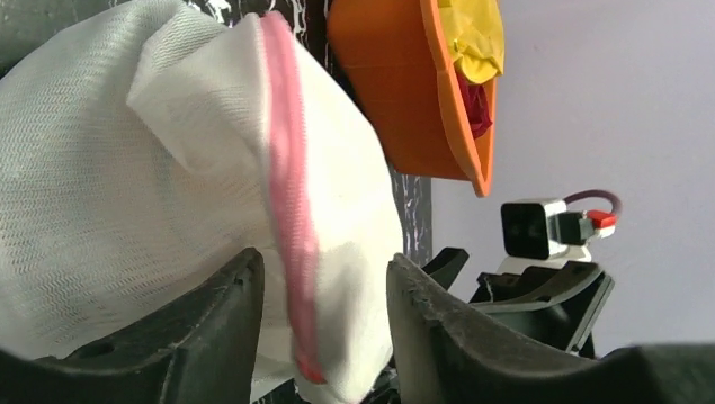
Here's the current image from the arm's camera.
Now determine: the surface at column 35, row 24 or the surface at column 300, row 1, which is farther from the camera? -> surface at column 300, row 1
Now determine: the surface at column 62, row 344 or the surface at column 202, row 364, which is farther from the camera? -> surface at column 62, row 344
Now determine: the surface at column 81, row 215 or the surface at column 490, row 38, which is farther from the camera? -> surface at column 490, row 38
